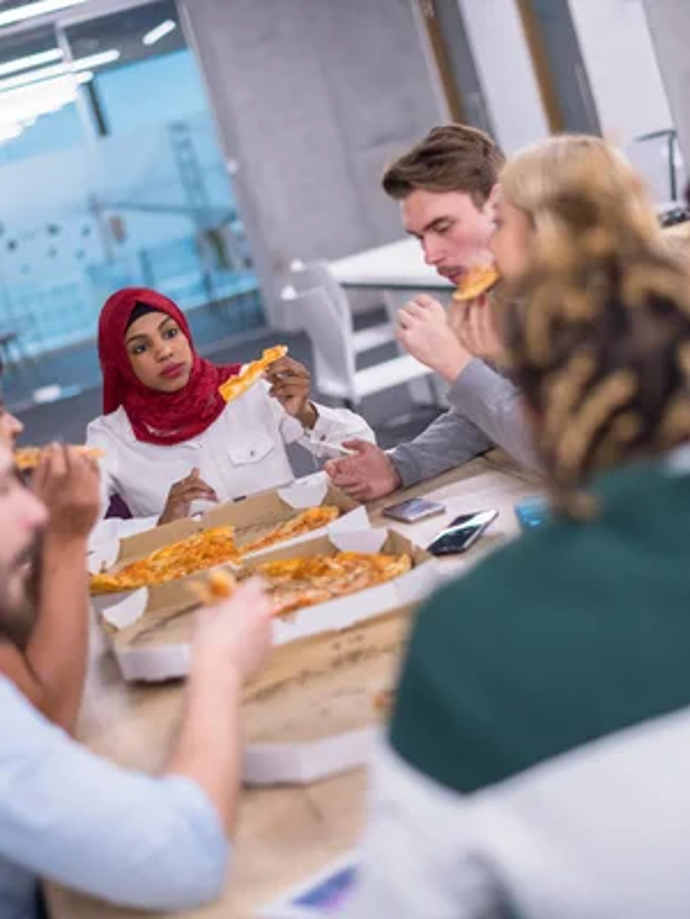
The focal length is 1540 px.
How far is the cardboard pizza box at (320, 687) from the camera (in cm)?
185.6
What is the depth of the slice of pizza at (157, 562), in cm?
289.3
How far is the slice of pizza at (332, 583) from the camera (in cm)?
238.7
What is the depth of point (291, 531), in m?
2.91
